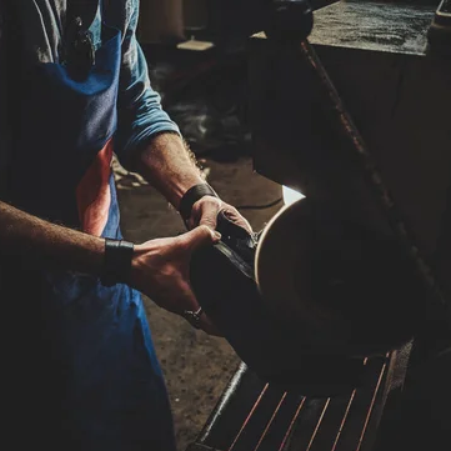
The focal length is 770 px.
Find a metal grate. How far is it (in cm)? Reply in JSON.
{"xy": [297, 426], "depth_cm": 122.9}
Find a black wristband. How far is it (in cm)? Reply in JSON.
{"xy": [116, 261], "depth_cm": 109.1}
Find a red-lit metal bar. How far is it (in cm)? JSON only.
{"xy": [369, 414], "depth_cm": 112.2}
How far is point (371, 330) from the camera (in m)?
0.808
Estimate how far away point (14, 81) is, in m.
1.081
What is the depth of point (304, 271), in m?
0.820
